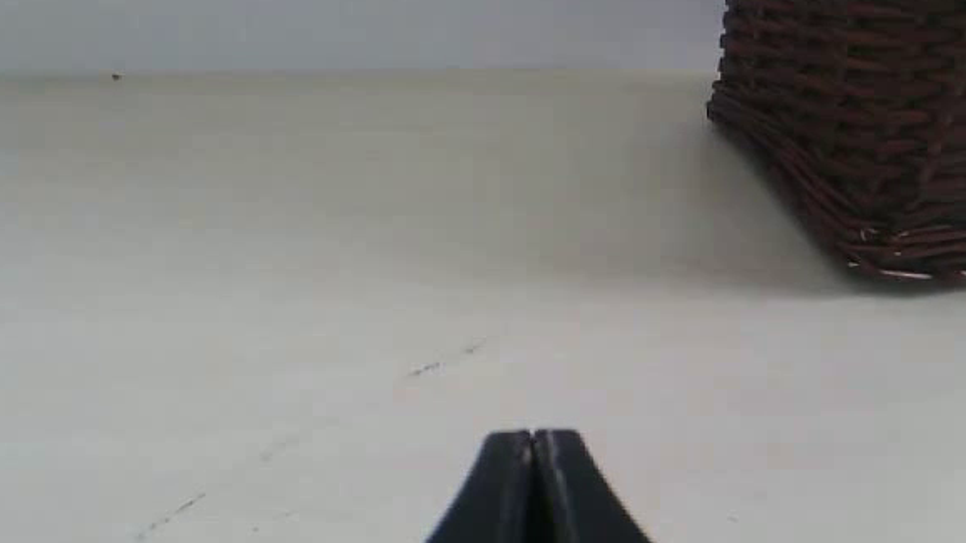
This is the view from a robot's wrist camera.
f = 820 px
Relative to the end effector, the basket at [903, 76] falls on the right.
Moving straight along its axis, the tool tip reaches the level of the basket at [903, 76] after 296 mm.
